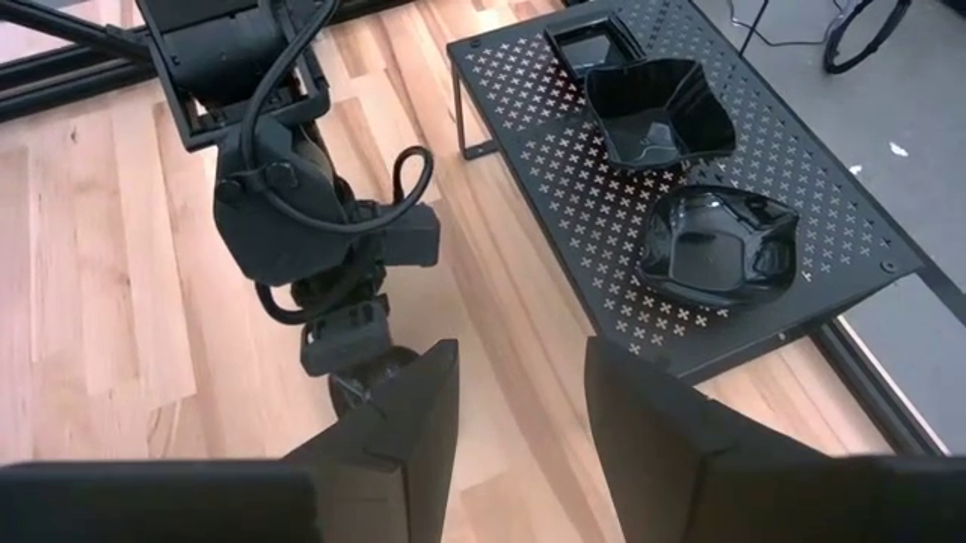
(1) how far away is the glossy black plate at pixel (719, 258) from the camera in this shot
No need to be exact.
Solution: Around 12 in.
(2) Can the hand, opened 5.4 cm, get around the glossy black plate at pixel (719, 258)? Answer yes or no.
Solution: No.
